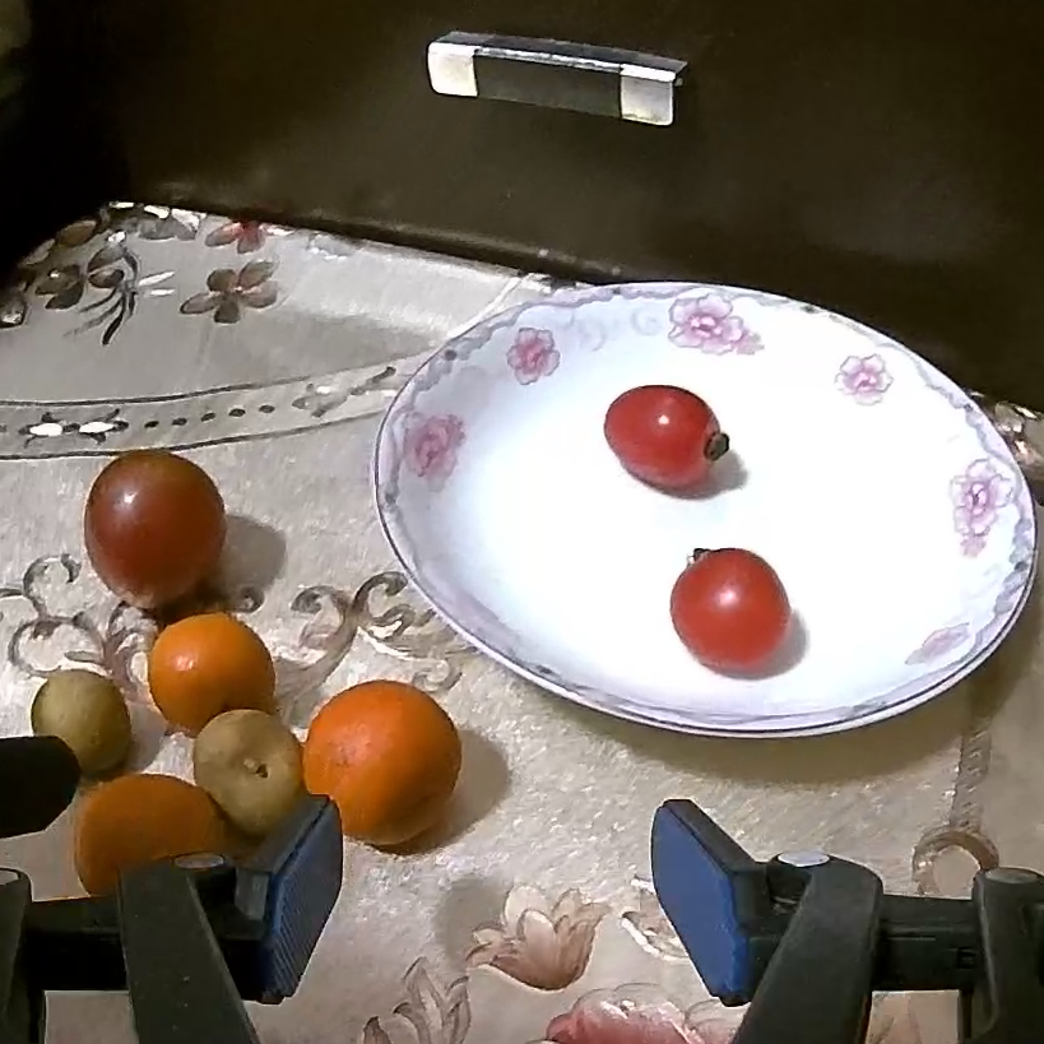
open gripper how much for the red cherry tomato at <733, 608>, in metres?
About 0.029 m, judging by the image.
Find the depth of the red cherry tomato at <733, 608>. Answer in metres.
Estimated at 0.214 m.
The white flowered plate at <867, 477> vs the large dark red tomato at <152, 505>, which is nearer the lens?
The large dark red tomato is nearer the lens.
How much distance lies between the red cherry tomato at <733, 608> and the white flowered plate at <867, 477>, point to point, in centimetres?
8.8 cm or so.
